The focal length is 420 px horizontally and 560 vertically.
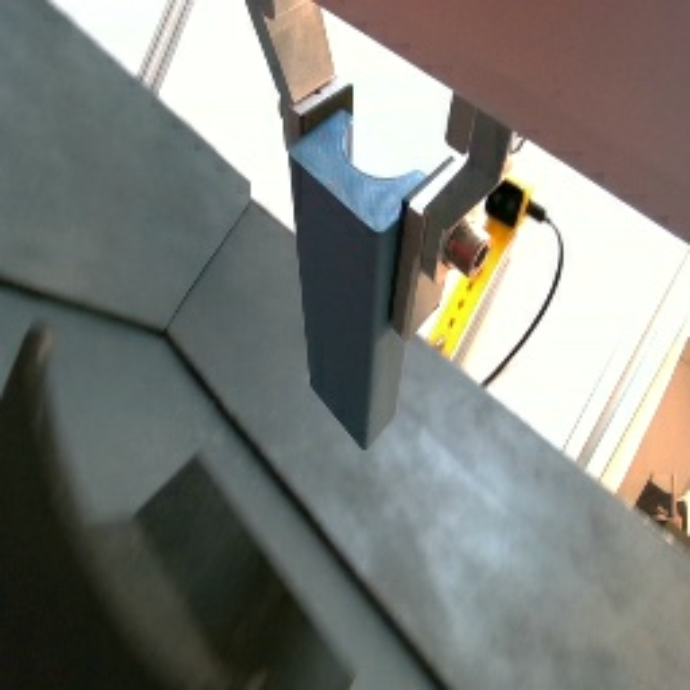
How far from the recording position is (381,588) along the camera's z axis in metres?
0.30

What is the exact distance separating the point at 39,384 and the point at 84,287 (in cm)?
26.5

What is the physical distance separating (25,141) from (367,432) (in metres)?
0.35

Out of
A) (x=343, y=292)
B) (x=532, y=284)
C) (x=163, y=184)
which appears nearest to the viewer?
(x=343, y=292)

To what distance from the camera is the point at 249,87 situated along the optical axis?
2.611 ft

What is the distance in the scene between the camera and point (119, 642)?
0.10m

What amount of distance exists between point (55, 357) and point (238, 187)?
33.6 cm

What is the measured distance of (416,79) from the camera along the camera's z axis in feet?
2.00

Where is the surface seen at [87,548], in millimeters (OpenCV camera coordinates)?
(-68, 41, 114)

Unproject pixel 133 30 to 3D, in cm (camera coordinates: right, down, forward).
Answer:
(-42.3, -49.5, 86.9)

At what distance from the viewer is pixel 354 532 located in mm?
326

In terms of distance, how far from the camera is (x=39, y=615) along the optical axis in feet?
0.39

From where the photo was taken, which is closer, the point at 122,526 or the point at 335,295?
the point at 335,295

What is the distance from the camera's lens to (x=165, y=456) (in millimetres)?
287

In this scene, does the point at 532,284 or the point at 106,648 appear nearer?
the point at 106,648

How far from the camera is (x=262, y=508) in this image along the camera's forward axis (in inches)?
12.48

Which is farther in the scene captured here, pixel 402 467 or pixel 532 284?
pixel 532 284

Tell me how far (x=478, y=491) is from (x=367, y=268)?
0.28 meters

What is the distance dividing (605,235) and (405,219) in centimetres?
47.1

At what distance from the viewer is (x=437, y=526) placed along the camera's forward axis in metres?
0.33

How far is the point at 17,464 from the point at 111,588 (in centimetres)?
5.4

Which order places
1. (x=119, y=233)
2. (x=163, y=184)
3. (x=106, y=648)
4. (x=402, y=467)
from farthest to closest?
(x=163, y=184), (x=119, y=233), (x=402, y=467), (x=106, y=648)

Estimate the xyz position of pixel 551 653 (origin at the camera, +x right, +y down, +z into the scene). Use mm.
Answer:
(146, 156, 285)
